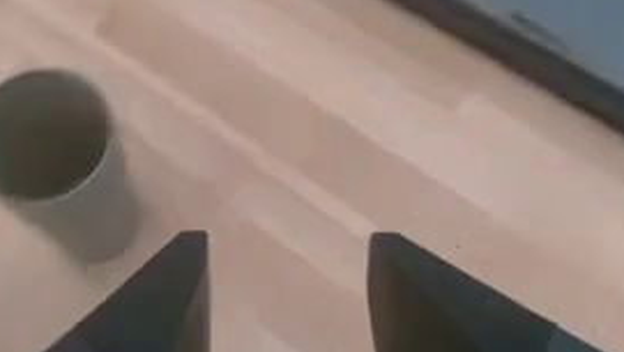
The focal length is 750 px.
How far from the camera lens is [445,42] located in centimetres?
54.1

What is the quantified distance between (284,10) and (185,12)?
73 mm

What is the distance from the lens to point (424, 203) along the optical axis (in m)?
0.496

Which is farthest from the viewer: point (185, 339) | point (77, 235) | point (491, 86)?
point (491, 86)

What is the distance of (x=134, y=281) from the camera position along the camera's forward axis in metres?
0.088

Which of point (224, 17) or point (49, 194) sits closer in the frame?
point (49, 194)

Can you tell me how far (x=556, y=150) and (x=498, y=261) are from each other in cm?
8.8

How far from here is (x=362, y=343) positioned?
460 millimetres

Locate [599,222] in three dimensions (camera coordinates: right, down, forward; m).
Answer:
(0.180, 0.029, 0.495)

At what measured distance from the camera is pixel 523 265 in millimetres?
483

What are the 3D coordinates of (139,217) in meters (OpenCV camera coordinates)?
(-0.113, 0.027, 0.480)

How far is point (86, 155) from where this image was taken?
0.450 metres

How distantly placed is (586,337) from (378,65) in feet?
0.715

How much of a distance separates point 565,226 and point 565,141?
0.060 meters

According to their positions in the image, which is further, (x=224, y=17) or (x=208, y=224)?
(x=224, y=17)

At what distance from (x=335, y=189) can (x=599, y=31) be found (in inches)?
50.73

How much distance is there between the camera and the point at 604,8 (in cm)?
162.7

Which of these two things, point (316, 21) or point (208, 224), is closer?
point (208, 224)

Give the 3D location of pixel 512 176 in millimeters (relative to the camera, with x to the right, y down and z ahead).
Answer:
(129, 0, 505)

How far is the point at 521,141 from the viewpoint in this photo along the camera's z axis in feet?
1.686

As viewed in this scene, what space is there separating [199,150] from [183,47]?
8.4 cm

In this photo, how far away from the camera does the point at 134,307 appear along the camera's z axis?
0.081 meters

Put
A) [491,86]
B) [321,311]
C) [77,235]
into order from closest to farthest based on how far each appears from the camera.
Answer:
[77,235] → [321,311] → [491,86]
